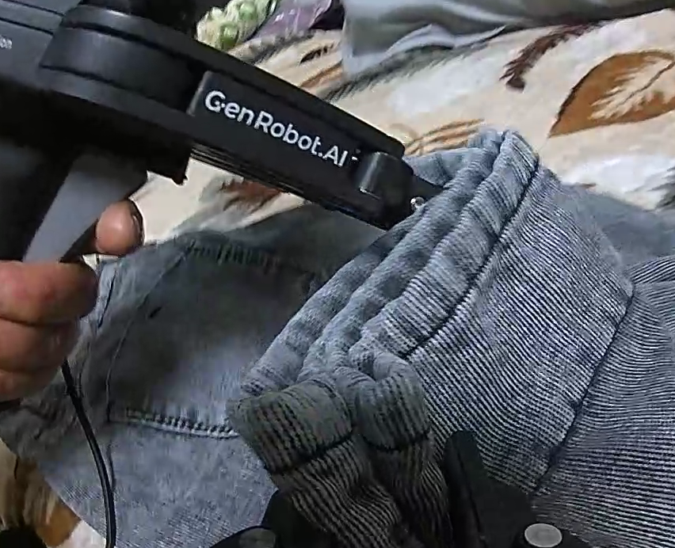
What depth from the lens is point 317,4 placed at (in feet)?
2.373

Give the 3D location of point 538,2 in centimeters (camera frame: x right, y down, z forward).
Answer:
(19.4, -28.2, 41.4)

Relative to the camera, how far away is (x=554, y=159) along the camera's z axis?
28.5 cm

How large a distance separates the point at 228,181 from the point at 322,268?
0.789 feet

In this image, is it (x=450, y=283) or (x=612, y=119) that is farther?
(x=612, y=119)

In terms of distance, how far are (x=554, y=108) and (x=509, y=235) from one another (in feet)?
0.821

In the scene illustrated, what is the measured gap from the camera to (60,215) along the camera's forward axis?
115 millimetres

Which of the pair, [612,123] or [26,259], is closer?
[26,259]

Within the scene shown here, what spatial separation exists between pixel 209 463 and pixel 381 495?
0.422 feet

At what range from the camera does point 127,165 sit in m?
0.117

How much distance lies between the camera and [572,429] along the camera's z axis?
0.412 feet

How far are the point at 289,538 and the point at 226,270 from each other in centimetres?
20.5

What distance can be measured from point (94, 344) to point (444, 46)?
44.2 cm

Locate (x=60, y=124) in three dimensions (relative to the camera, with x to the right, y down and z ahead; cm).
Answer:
(-6.4, -3.5, 9.6)

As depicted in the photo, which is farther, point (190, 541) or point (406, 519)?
point (190, 541)

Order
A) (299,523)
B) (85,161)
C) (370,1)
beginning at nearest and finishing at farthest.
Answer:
(299,523) → (85,161) → (370,1)

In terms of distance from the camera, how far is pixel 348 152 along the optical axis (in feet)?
0.335

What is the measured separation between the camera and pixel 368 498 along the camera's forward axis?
0.294 feet

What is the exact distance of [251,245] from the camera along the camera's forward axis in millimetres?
282

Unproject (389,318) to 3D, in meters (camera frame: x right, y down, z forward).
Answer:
(0.013, 0.011, 0.119)

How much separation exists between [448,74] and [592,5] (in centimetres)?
17.3

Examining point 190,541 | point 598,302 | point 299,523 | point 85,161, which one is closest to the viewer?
point 299,523

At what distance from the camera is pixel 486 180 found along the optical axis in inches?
5.46
